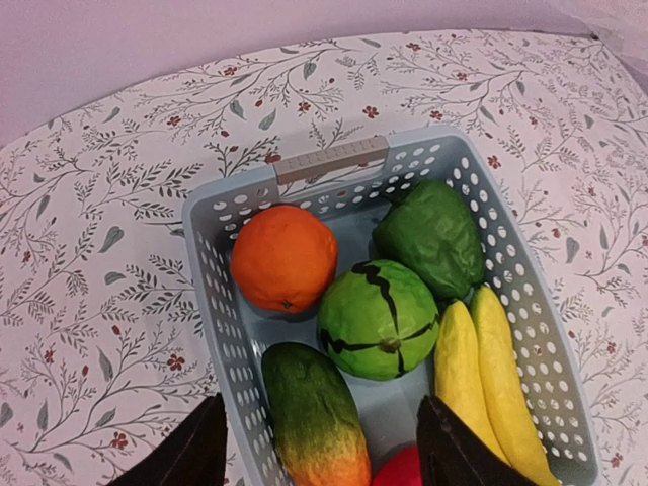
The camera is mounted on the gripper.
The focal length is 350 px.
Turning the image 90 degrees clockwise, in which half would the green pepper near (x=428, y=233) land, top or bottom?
Bottom

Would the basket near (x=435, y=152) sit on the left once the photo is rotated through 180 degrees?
Yes

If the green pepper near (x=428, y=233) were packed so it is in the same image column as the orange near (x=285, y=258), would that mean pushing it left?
Yes

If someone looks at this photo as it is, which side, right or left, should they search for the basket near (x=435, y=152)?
Right

